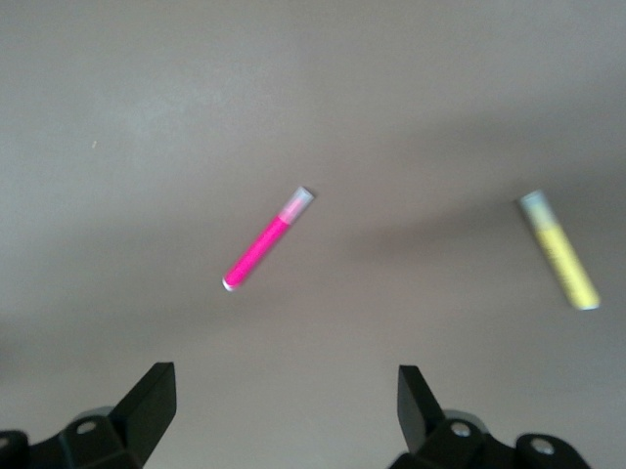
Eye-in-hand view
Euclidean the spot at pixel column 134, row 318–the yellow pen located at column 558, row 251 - 17.7 inches
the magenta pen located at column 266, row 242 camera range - 14.9 inches
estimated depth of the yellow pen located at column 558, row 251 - 14.0 inches
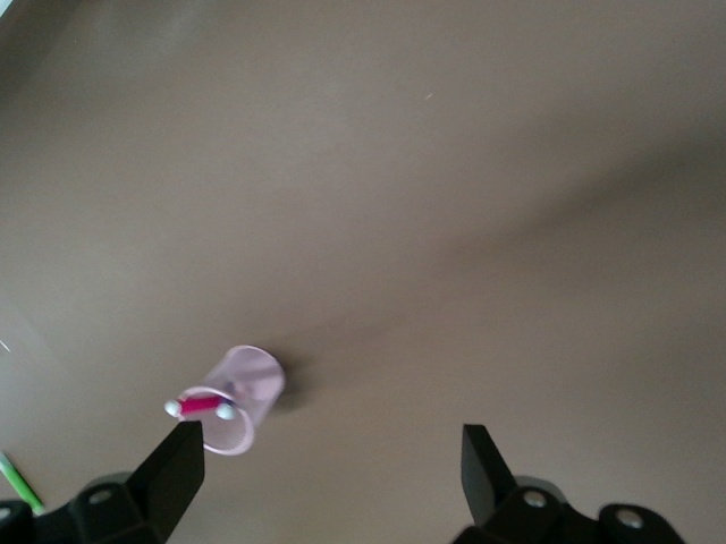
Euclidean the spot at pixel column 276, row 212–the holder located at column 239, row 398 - 8.3 inches
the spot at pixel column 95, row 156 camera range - 20.5 inches
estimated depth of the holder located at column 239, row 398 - 19.3 inches
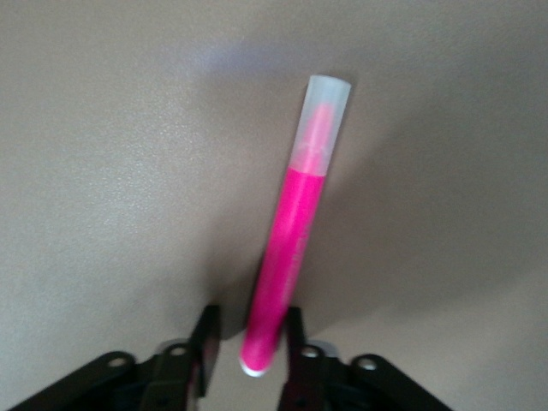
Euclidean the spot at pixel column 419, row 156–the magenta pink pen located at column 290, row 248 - 2.6 inches
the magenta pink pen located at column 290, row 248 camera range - 5.4 inches
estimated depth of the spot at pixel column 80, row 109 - 5.3 inches
